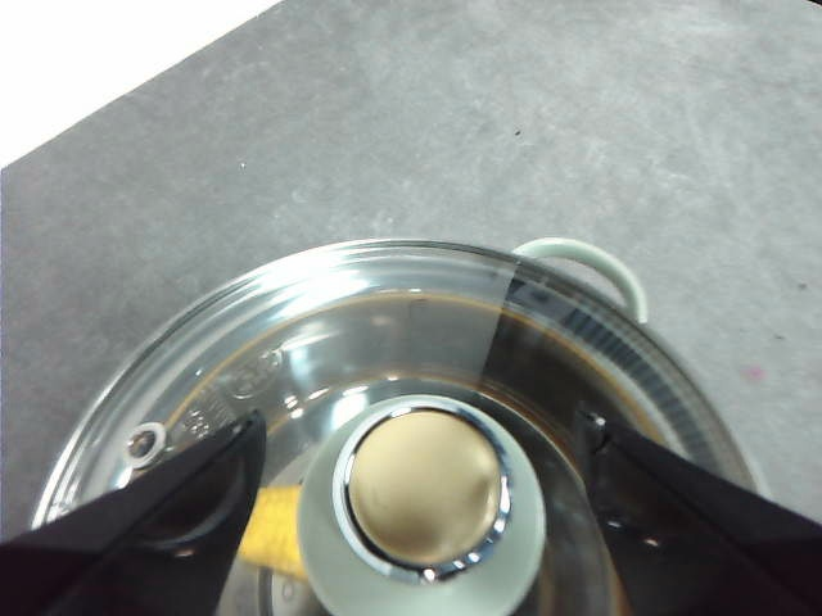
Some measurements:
Q: What's the straight-line gap from fingertip to the lid?
A: 0.132 meters.
Q: Where do I need to move, side to side and up and down, to be pointing at the knob?
A: Right: 0.001 meters; down: 0.022 meters.
Q: What is the forward (approach-axis) distance from the jaw tips to the knob?
A: 0.009 meters.
